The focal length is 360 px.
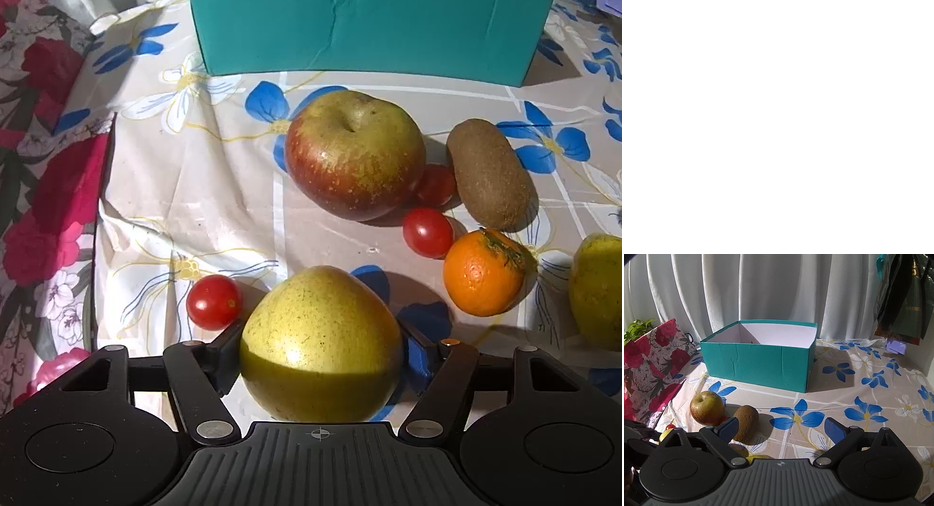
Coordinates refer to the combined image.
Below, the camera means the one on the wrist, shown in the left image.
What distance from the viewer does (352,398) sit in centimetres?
10.5

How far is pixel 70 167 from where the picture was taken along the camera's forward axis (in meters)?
0.222

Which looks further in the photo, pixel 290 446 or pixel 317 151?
pixel 317 151

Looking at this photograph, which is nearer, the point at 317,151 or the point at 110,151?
the point at 317,151

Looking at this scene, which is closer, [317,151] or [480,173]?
[317,151]

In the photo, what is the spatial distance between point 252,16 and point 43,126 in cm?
20.9

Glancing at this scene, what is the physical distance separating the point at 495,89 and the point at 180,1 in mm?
407

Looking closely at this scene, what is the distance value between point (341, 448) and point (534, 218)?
0.655ft

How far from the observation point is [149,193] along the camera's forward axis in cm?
20.8

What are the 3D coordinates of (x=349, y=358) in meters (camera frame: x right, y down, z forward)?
(0.011, 0.032, 0.104)

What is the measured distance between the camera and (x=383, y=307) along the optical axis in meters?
0.122

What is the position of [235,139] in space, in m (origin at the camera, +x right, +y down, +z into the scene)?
(-0.051, -0.076, 0.227)

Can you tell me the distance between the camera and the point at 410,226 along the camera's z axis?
6.82 inches

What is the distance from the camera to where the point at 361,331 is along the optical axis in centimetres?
10.8

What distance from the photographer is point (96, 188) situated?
0.208 m

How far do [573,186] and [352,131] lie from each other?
179mm

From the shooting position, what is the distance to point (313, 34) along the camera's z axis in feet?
0.762

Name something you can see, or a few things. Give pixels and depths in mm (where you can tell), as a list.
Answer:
- floral red cloth (9, 163)
- orange mandarin (482, 272): 143 mm
- red-green apple (353, 154): 146 mm
- yellow-green pear (320, 339): 105 mm
- teal box (365, 16): 219 mm
- kiwi (489, 174): 169 mm
